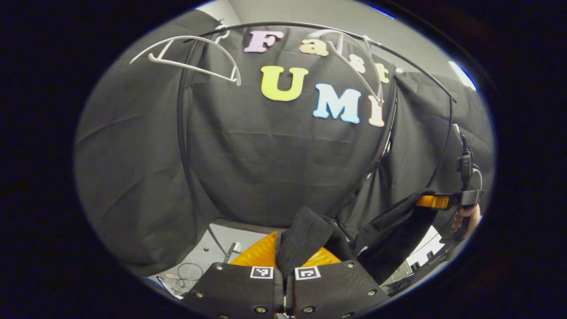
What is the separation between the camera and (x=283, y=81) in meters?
0.900

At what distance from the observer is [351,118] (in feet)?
3.313

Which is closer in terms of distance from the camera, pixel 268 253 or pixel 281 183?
pixel 268 253

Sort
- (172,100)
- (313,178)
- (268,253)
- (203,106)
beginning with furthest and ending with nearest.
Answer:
(313,178) > (203,106) > (172,100) > (268,253)

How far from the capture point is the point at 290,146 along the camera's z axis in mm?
1026

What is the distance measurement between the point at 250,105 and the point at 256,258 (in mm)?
1010

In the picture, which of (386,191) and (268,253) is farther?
(386,191)

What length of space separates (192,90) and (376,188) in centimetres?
185.2

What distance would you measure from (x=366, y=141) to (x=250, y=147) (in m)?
0.976

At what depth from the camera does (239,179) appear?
42.39 inches

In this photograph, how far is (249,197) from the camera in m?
1.130

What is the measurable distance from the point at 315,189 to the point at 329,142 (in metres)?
0.452

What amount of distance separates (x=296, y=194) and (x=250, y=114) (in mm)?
794

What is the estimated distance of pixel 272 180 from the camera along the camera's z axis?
3.571ft

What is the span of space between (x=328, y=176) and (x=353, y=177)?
0.846 feet

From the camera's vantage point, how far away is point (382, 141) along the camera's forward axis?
1072 mm

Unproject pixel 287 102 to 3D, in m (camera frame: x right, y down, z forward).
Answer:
(0.043, -0.478, 0.936)

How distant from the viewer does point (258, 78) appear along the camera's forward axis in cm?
85.8

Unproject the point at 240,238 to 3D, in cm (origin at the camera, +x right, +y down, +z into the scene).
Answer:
(-35.4, 74.5, 100.8)

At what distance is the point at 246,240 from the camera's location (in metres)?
0.990

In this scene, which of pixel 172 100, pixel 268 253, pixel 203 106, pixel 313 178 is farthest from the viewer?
pixel 313 178

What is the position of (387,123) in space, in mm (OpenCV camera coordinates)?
(1017, -408, 1033)
